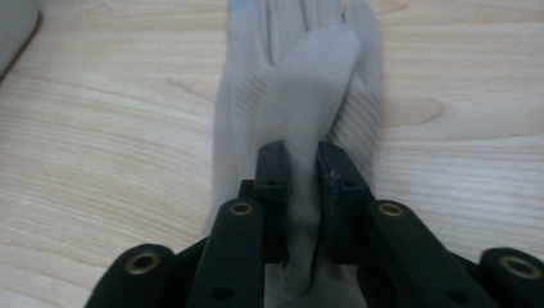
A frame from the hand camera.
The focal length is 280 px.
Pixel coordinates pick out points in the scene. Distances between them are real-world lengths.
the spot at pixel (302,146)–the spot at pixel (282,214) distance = 33 mm
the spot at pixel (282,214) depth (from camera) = 70 mm
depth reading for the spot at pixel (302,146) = 96 mm
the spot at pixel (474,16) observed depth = 140 mm
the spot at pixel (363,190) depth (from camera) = 70 mm
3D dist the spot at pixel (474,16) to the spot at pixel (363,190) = 131 mm
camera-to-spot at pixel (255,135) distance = 104 mm
